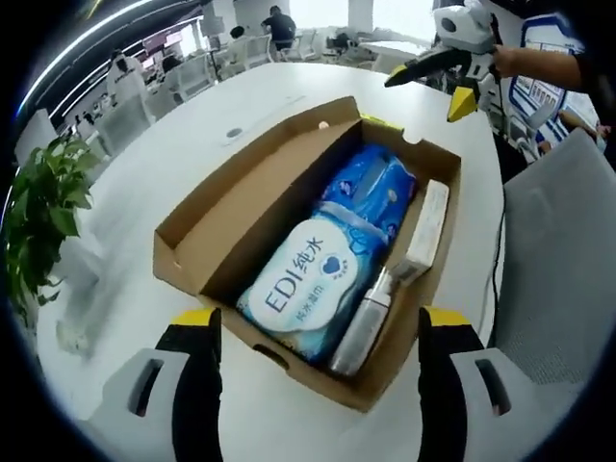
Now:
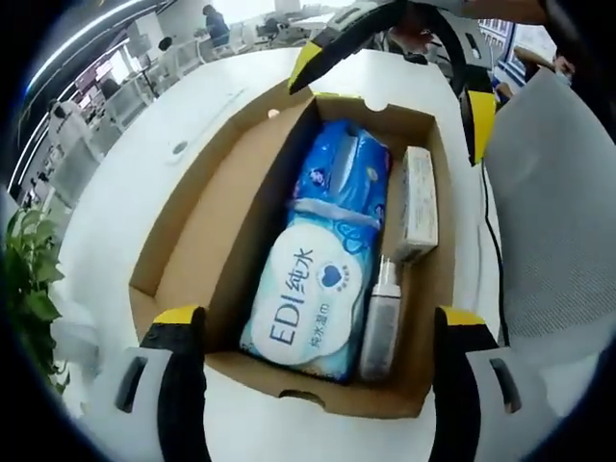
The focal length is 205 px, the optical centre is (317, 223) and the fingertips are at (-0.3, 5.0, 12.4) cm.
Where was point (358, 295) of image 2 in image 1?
[349, 288]
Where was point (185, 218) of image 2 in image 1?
[221, 193]
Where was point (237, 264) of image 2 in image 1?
[256, 235]
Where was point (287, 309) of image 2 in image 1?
[287, 282]
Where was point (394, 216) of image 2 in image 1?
[404, 238]
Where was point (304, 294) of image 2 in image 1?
[304, 274]
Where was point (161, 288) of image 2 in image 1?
[183, 242]
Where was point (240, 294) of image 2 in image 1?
[251, 261]
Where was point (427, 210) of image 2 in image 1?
[431, 236]
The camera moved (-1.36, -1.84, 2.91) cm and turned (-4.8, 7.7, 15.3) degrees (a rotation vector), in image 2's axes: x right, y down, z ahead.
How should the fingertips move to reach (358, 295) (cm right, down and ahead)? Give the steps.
In image 1: (349, 288)
Lens distortion: small
Without the rotation = (349, 288) rotated by (4.8, -7.7, -15.3) degrees = (334, 262)
Shift in y = 262 - 295 = -33 px
Pixels from centre = 262 - 223 = 39 px
Depth = (focal length · move down - pixels from centre · move ahead) / shift = (205 · (-1.84) - 39 · 2.91) / (-33) = (-377.2 - 113.49) / (-33) = -490.69 / (-33) = 14.9 cm
Right of the camera ≈ 3.2 cm
Down from the camera ≈ 5.5 cm
Offset = (right, down, depth) - fingertips = (3.2, 5.5, 14.9) - (-0.3, 5.0, 12.4) = (3.5, 0.5, 2.5) cm
Would the fingertips close on that exact spot? no
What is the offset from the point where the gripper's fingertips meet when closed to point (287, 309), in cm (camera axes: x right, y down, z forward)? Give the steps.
In image 1: (287, 282)
Lens distortion: too large to triangulate
Depth by eye ≈ 13.8 cm
Right of the camera ≈ -2.2 cm
Down from the camera ≈ 6.2 cm
Offset = (right, down, depth) - fingertips = (-2.2, 6.2, 13.8) - (-0.3, 5.0, 12.4) = (-1.9, 1.2, 1.4) cm
Would the fingertips close on that exact spot? maybe
